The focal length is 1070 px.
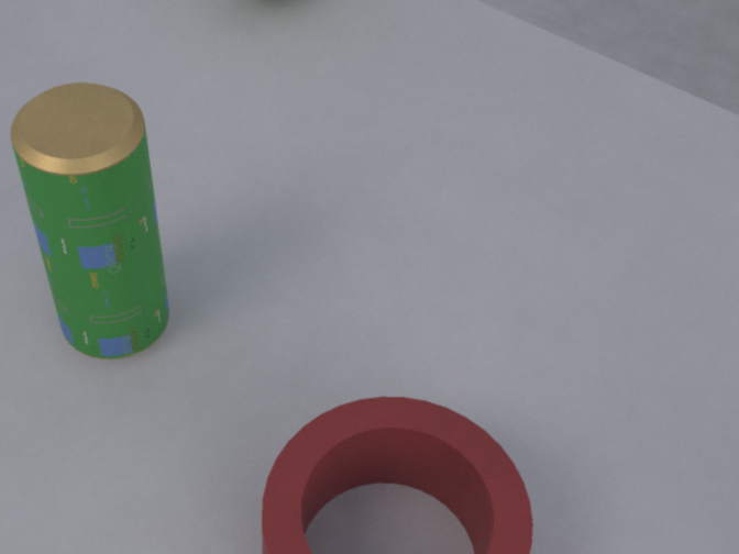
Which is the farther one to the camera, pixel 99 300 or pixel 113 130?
pixel 99 300

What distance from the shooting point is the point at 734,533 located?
47.7cm

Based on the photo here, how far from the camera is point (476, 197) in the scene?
59.8cm

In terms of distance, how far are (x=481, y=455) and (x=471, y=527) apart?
4.1 centimetres

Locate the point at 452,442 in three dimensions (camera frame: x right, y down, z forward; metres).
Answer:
(0.034, 0.068, 0.441)

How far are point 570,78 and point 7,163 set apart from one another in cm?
34.1

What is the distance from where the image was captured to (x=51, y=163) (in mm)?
410

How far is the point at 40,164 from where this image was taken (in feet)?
1.349

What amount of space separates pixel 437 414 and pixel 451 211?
170mm

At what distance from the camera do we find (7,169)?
23.13 inches

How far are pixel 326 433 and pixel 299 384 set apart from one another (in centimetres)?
7.4

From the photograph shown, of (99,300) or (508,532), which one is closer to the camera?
(508,532)

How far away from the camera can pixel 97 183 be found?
0.418m

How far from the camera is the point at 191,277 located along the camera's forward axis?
548 mm

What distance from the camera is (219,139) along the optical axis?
61.4 cm

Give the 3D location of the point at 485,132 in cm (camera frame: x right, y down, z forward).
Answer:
(6.8, -8.5, 63.2)

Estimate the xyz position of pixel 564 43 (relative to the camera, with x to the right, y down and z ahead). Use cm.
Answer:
(12.5, -15.0, 68.9)

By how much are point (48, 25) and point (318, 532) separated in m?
0.383

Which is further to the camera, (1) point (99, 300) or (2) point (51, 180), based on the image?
(1) point (99, 300)

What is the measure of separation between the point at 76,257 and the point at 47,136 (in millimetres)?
57

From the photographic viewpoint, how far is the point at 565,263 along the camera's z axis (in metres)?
0.571
